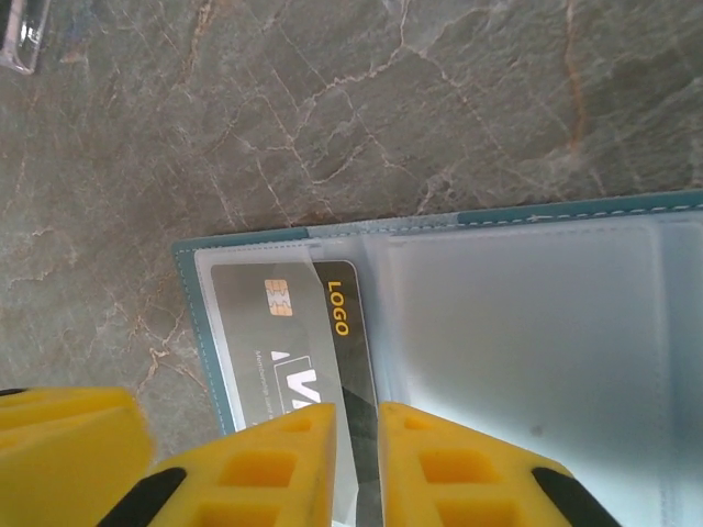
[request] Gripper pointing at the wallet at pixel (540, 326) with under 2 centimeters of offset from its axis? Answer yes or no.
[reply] no
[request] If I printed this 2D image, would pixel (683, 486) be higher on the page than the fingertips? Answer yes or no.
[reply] no
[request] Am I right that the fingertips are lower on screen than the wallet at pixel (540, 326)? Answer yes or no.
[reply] yes
